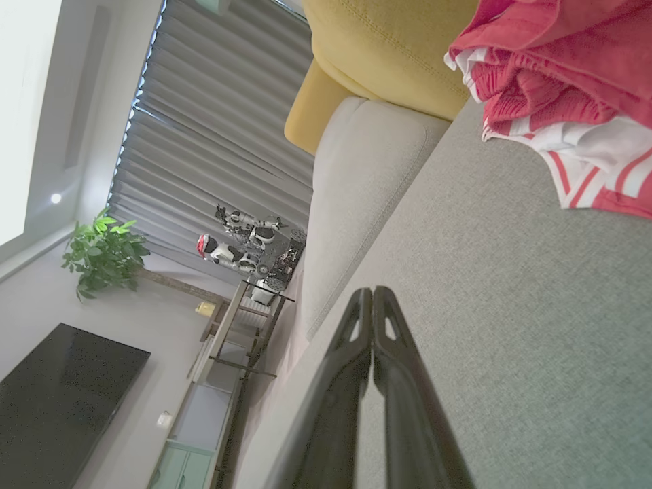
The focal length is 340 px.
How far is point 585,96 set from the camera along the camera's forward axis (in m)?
0.158

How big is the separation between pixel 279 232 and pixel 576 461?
11.859 ft

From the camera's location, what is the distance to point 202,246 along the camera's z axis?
3960mm

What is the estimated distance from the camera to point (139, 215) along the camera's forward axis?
4109 millimetres

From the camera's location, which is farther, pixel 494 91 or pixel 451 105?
pixel 451 105

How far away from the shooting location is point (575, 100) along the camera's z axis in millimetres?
163

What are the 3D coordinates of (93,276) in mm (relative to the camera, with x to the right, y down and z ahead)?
(-2140, 307, 3331)

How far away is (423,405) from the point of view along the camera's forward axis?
59 mm

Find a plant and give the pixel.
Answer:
(103, 254)

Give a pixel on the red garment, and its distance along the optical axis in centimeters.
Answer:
(614, 102), 13.0 centimeters

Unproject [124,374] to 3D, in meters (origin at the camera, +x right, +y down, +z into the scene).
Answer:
(-1.559, 1.016, 2.709)

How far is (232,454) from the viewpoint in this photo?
2.466 meters

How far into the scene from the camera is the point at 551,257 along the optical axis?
16.8 cm

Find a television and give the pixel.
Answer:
(36, 401)

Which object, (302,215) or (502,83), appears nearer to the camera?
(502,83)

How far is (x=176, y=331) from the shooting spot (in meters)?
3.400

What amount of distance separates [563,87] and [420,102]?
0.531 m

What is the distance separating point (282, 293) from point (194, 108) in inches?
81.15

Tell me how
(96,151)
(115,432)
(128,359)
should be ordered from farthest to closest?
(96,151)
(128,359)
(115,432)

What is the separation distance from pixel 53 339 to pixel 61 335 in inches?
2.68
